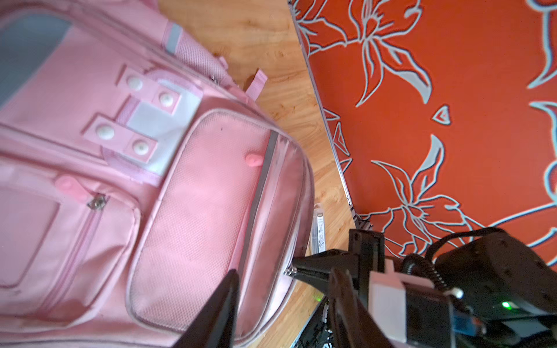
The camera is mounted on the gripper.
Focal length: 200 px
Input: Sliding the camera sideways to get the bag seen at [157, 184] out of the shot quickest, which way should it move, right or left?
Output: Right
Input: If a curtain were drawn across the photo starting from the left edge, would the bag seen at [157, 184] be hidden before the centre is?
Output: Yes
